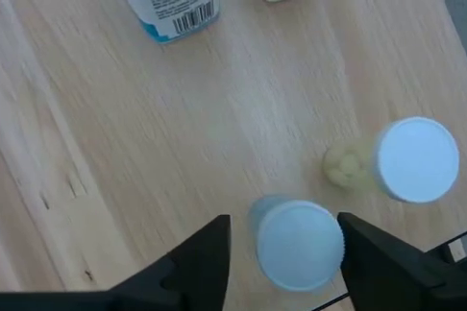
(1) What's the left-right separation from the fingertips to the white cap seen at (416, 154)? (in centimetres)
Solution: Right 3.9 cm
